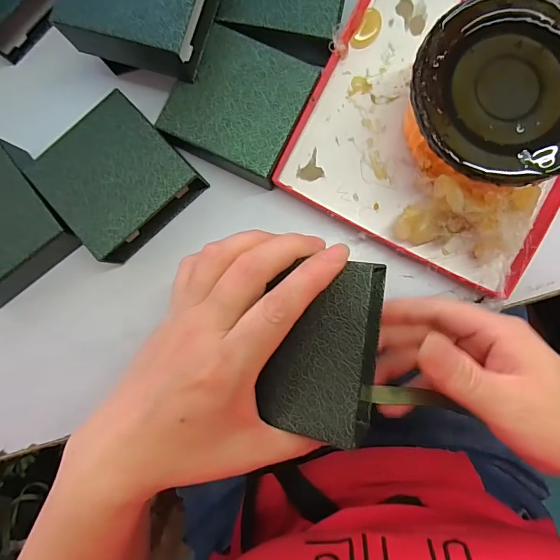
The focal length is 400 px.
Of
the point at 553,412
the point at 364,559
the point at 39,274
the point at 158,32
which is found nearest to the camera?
the point at 553,412

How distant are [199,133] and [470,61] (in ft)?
0.60

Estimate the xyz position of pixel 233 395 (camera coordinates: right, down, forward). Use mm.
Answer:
(-22, 54, 198)

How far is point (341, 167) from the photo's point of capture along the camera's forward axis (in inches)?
12.10

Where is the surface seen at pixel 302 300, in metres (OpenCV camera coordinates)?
(0.011, 0.009, 0.196)

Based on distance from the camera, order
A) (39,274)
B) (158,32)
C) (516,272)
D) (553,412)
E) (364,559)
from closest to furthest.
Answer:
(553,412) → (364,559) → (158,32) → (516,272) → (39,274)

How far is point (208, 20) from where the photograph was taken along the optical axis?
0.29 m

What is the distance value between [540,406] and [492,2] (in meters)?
0.23

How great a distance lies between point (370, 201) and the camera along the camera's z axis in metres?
0.31

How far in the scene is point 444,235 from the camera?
28.5 centimetres

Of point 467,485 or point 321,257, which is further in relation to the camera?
point 467,485

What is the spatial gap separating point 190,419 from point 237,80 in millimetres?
228

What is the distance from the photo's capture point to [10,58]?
1.118 feet

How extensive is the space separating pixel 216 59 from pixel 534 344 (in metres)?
0.28

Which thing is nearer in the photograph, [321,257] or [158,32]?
[321,257]

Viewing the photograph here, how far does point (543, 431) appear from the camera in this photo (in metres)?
0.20

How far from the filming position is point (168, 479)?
8.40 inches

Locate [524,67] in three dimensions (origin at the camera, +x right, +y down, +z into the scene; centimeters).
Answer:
(15.0, -13.0, 23.0)

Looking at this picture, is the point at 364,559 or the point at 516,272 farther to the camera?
the point at 516,272

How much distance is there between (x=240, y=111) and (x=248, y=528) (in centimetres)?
34.6

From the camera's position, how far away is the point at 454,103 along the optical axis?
23.4 centimetres

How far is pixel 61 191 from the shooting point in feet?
0.98

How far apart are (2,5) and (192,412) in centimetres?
33.3
